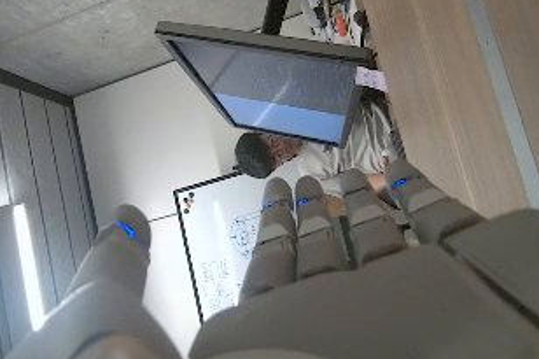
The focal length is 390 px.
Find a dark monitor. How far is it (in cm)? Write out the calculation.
Location: (277, 83)
Edge pixels: (189, 74), (359, 98)
Size in the image = sqrt((359 - 189)^2 + (98 - 74)^2) = 172 px
Real size: about 36.2 cm
Depth = focal length * real size / size in the image = 390 * 36.2 / 172 = 82.1 cm
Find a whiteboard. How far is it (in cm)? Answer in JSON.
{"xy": [217, 202], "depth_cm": 211.6}
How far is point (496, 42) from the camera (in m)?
0.226
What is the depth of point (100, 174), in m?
2.619
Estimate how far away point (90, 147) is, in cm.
265.2
